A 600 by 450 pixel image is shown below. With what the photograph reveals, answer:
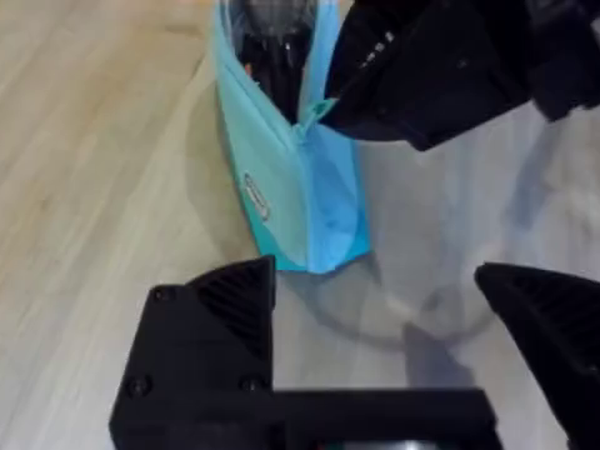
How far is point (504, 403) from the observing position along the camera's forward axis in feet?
0.956

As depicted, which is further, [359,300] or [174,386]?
[359,300]

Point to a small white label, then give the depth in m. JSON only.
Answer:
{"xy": [258, 198], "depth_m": 0.303}

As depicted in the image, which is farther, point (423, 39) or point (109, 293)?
point (109, 293)

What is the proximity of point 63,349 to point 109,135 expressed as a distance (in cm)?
16.8

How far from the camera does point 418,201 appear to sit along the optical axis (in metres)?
0.358

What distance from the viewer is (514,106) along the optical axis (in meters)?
0.177

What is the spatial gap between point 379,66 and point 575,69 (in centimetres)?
7.6

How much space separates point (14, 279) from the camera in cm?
29.7

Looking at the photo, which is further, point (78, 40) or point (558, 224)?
point (78, 40)

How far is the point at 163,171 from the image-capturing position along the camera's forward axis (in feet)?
1.139

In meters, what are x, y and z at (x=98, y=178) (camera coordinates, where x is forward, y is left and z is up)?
(0.339, 0.153, 0.035)

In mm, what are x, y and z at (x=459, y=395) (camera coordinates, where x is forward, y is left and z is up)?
(96, -33, -35)

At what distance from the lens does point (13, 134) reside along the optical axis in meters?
0.349

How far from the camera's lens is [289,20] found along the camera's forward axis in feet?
1.268

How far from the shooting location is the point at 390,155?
376mm

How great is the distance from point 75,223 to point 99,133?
0.266 feet

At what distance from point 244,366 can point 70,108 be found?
1.097 feet
